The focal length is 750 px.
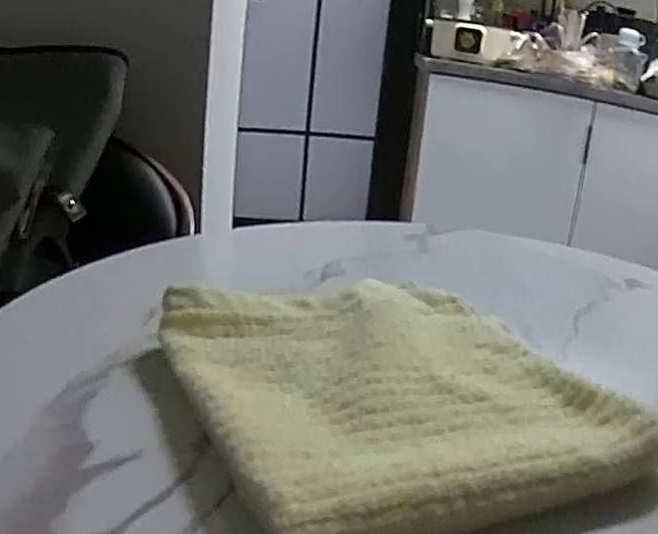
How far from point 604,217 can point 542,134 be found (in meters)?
0.321

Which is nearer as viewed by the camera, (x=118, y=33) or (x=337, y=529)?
(x=337, y=529)

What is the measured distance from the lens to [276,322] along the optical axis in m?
0.337

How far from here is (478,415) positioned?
0.272 metres

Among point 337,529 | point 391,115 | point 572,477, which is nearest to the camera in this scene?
point 337,529

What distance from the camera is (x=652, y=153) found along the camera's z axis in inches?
80.70

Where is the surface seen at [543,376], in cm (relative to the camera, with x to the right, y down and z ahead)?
(9.3, 4.6, 31.0)

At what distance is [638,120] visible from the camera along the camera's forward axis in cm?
202.7

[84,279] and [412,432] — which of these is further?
[84,279]

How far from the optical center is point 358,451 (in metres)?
0.239

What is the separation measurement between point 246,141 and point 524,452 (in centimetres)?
253.2

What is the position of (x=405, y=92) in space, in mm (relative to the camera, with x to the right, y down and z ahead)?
(259, -623, 2554)

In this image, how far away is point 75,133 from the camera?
2.463 ft

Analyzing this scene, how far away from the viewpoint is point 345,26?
2.532 m

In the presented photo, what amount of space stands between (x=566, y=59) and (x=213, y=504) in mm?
2043

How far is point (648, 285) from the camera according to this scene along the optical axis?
20.19 inches

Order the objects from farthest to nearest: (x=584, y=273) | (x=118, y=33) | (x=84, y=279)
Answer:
1. (x=118, y=33)
2. (x=584, y=273)
3. (x=84, y=279)

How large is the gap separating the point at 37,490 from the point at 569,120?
2.046m

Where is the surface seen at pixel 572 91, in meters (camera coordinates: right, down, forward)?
(0.678, -0.529, 2.010)

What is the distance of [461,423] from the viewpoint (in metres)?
0.266

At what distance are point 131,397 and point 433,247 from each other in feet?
0.956

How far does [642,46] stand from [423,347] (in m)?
2.178
